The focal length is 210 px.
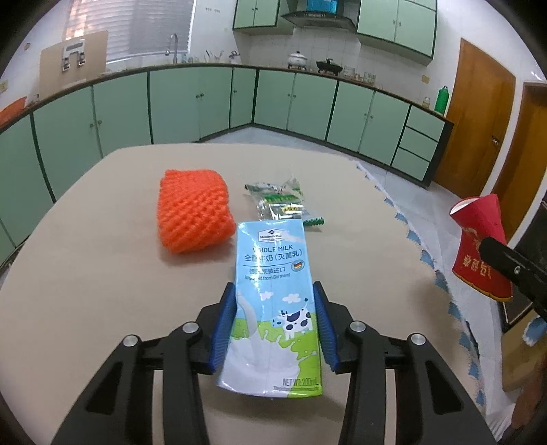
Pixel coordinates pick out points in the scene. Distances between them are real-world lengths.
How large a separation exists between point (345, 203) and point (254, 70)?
2.32 meters

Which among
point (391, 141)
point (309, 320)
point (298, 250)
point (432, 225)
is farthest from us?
point (391, 141)

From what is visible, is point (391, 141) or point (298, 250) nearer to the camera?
point (298, 250)

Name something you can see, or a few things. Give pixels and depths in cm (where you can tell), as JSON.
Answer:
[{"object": "cup", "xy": [478, 239]}, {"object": "orange foam net", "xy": [194, 213]}, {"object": "light-blue milk carton", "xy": [274, 294], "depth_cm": 11.4}, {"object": "crumpled clear-green wrapper", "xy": [280, 202]}, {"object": "beige table", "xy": [102, 273], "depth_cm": 14.1}]

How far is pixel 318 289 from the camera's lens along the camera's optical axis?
0.358 ft

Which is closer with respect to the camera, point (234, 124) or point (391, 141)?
point (391, 141)

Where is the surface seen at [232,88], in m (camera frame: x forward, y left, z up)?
(1.687, 0.407, 1.431)

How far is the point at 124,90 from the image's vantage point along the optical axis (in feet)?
2.78

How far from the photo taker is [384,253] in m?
0.20

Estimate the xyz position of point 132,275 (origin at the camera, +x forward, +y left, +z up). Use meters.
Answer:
(0.147, 0.122, -0.036)

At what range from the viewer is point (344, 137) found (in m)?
1.85

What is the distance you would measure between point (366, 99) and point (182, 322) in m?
2.11

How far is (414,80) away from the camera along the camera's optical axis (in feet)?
4.69

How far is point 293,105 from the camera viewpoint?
190.4 cm

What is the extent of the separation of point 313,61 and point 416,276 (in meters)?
2.72

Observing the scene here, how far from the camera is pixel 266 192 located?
0.757ft

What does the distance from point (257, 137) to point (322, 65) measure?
3.584 feet

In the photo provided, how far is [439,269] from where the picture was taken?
0.19 meters
